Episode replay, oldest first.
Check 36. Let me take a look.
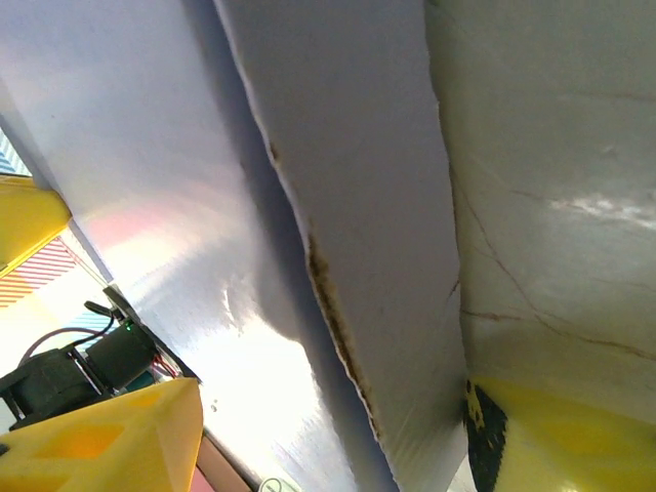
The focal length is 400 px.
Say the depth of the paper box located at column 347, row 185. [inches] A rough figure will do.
around 2 in
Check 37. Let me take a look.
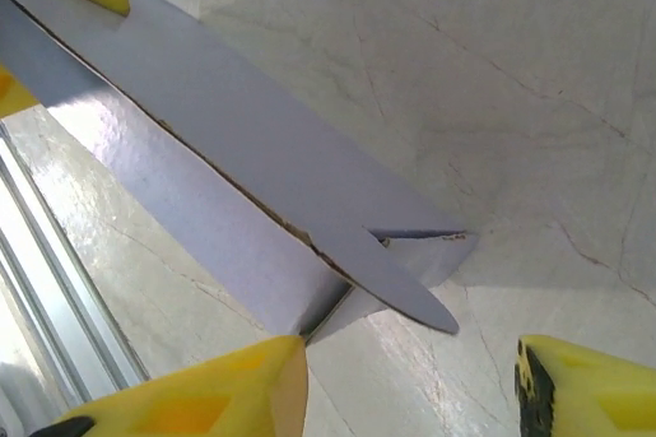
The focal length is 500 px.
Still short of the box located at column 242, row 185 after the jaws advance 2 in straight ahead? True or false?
false
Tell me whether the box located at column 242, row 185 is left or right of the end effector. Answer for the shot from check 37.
left
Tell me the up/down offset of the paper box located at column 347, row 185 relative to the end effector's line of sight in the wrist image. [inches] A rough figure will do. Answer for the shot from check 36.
up: 2 in
